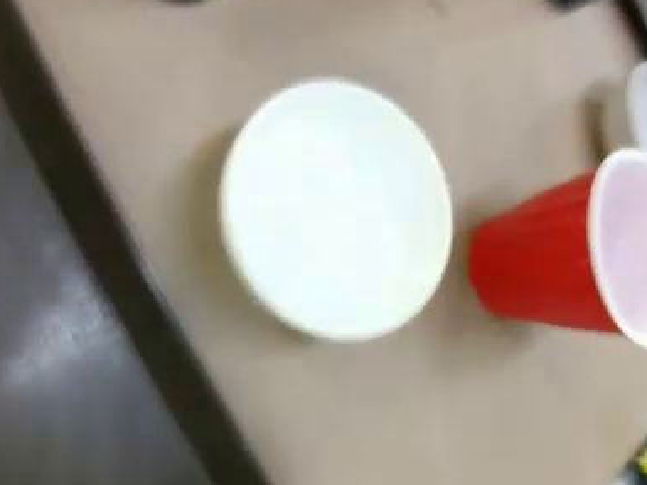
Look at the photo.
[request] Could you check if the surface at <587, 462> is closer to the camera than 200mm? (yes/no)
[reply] no
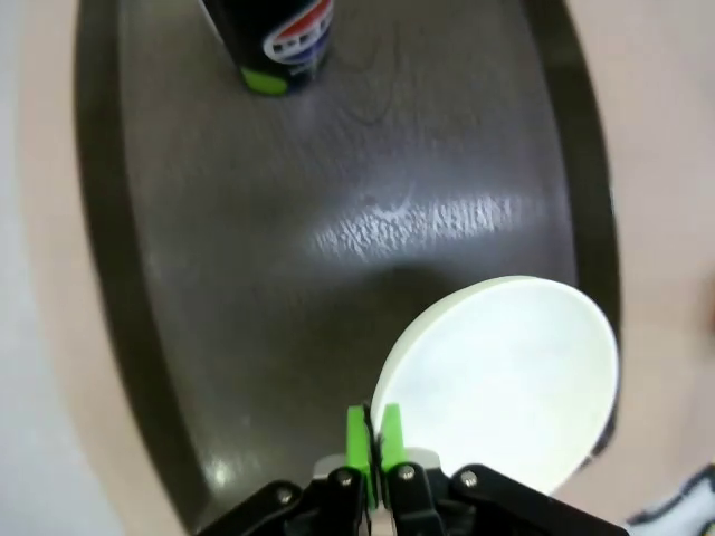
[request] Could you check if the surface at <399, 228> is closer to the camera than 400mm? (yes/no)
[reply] yes
